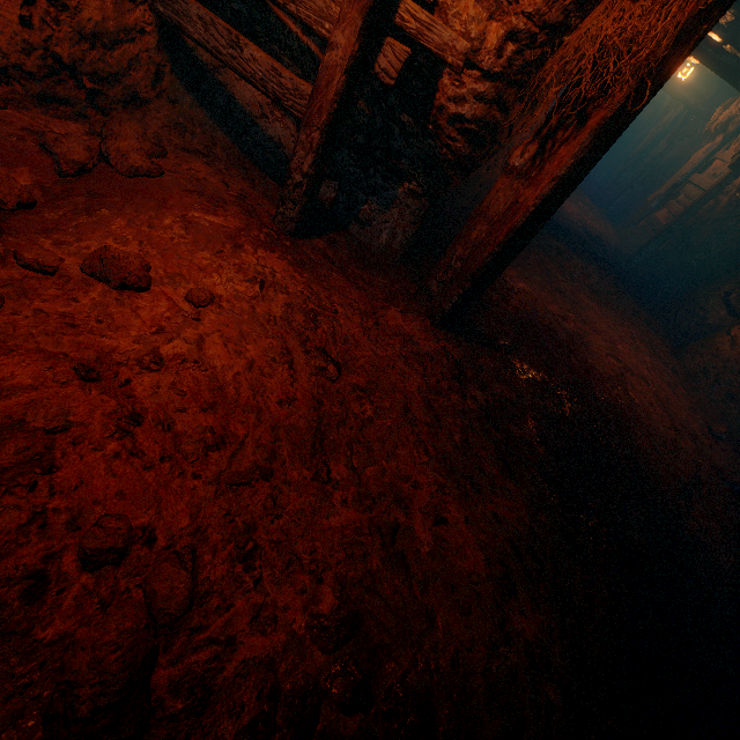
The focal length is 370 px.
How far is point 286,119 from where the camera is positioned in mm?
3549

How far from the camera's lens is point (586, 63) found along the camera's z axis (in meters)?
2.07

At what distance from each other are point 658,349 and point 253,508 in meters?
7.20

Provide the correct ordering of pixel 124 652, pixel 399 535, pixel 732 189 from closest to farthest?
pixel 124 652, pixel 399 535, pixel 732 189

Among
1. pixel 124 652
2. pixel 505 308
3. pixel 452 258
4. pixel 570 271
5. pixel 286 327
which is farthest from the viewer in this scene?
pixel 570 271

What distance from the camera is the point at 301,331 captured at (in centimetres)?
262

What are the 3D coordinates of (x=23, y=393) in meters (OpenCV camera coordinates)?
(-1.45, 0.10, 1.55)

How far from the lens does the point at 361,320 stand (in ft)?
10.1

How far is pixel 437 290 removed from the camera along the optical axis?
3324mm

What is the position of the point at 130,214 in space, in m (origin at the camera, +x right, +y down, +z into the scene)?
(-1.60, -1.04, 2.47)

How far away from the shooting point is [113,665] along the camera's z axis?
1155 mm

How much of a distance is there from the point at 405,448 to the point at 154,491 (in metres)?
1.45

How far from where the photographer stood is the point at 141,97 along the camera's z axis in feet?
10.8

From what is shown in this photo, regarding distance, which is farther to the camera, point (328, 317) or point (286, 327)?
point (328, 317)

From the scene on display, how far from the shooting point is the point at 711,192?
8961 millimetres

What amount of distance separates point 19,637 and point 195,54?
4.26m

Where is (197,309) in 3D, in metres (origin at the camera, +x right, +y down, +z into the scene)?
(-1.06, -0.37, 2.27)

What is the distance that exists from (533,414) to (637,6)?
275 cm

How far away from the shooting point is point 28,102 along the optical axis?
8.93 feet

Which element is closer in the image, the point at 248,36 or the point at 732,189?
the point at 248,36

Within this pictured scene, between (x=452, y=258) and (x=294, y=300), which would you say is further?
(x=452, y=258)

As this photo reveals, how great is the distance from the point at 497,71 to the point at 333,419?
2795 millimetres

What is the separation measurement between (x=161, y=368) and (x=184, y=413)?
281 mm
